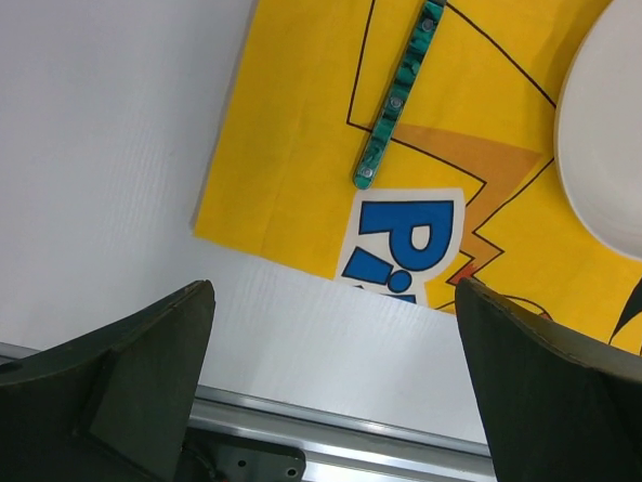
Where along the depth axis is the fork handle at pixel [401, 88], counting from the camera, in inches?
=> 9.9in
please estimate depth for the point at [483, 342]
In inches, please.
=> 4.7in
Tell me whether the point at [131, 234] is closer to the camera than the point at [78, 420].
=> Nope
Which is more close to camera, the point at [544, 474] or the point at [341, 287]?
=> The point at [544, 474]
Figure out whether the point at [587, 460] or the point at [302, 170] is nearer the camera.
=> The point at [587, 460]
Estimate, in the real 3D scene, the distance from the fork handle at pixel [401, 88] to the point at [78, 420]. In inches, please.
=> 9.2in
